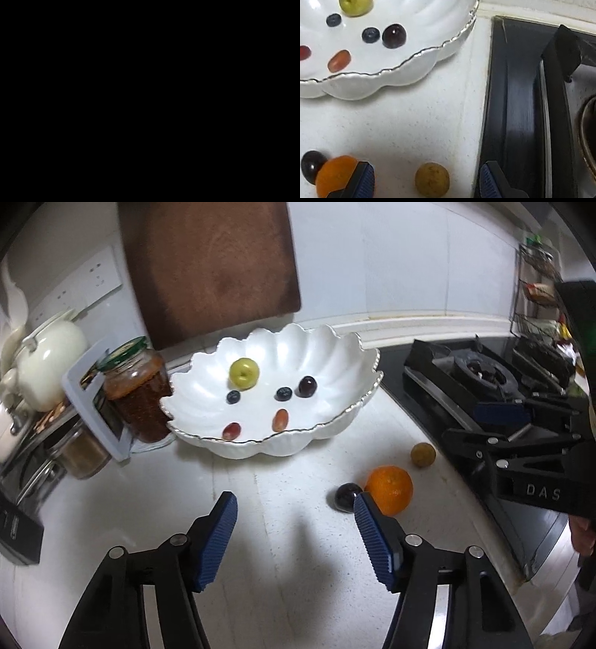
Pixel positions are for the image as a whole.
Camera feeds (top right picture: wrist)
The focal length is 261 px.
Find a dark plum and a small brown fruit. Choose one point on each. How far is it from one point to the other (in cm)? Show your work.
Dark plum: pixel (312, 164), depth: about 18.4 cm
Small brown fruit: pixel (432, 179), depth: about 17.8 cm
Offset across the image: about 9.3 cm
Depth offset = 18.4 - 17.8 = 0.6 cm
Distance = sqrt(offset across the image^2 + depth offset^2) = sqrt(9.3^2 + 0.6^2) = 9.3 cm
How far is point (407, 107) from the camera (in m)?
0.250
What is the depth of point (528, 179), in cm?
19.0
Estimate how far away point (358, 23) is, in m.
0.341
